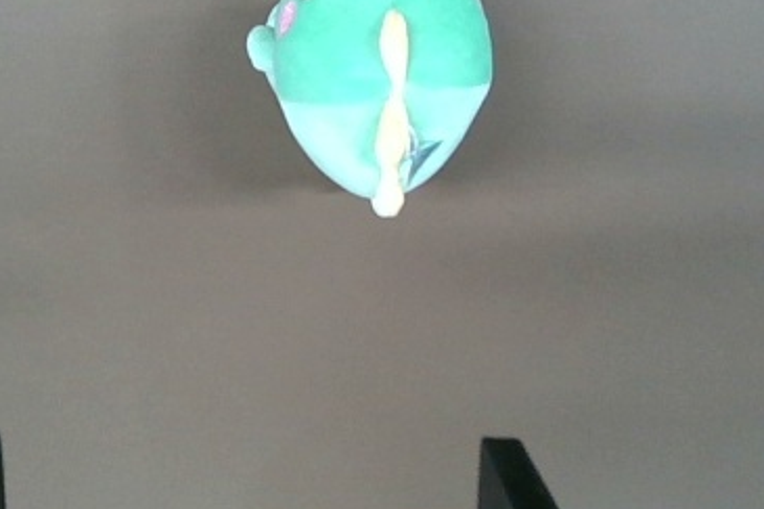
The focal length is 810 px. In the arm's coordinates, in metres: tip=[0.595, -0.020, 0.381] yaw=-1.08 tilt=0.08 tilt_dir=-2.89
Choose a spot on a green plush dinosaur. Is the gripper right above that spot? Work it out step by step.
Green plush dinosaur: pixel (373, 53)
Going straight down, the gripper lands at: (291, 142)
Offset right in the picture ≈ 0.040 m
Offset up in the picture ≈ 0.069 m
Picture right, in the arm's axes = (cos(yaw), sin(yaw)) = (cos(-1.08), sin(-1.08)) = (0.471, -0.882)
Picture up, in the arm's axes = (-sin(yaw), cos(yaw)) = (0.882, 0.471)
Move = offset right · picture right + offset up · picture up = 0.040 · (0.471, -0.882) + 0.069 · (0.882, 0.471) = (0.080, -0.003) m
New position = tip + move = (0.595, -0.020) + (0.080, -0.003) = (0.675, -0.023) m
Distance to move = √(0.080² + (-0.003)²) = 0.080 m
Lined up (within 0.02 m)? 0.080 ≥ 0.02, so no
